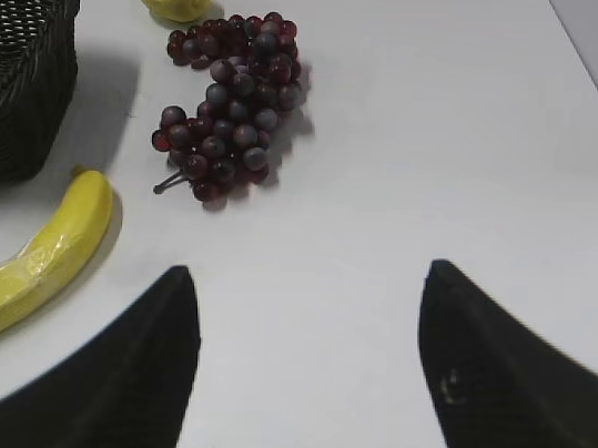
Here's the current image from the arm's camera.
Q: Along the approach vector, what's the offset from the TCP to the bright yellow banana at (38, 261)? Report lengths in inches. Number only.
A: 8.6
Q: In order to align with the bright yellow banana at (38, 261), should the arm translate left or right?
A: left
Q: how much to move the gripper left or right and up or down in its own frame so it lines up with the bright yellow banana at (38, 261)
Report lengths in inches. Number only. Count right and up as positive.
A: (-7.0, -4.6)
